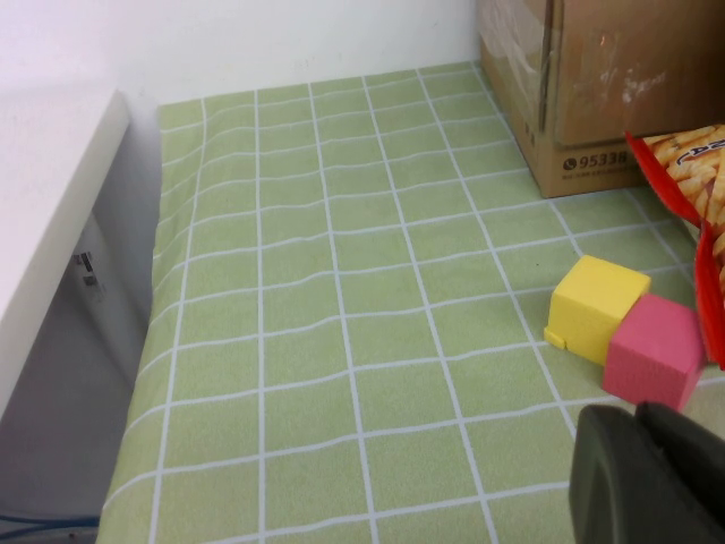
Operator: the depth at pixel (460,419)?
1: 337 mm 2: 174 mm
Robot: 1
Operator: What distance is pixel (472,500) from the camera at?
1: 156 mm 2: 305 mm
Robot: 2
Operator: Does pixel (296,235) lie farther from the camera than pixel (451,62)?
1: No 2: Yes
Robot: 1
Operator: Find the distance between pixel (308,359) and the camera.
1: 378 mm 2: 267 mm 3: 133 mm 4: 189 mm
Robot: 1
Operator: Can you measure pixel (308,359) to pixel (472,500)?
1: 85 mm 2: 120 mm
Robot: 2
Operator: Is it more than 1000 mm from the camera to pixel (616,192)?
1: No 2: Yes
Robot: 1
Operator: Estimate the camera's range to pixel (559,164).
1: 212 mm 2: 443 mm
Robot: 2
Operator: Next, the distance between pixel (616,192) and pixel (451,62).
1: 243 mm 2: 150 mm
Robot: 1
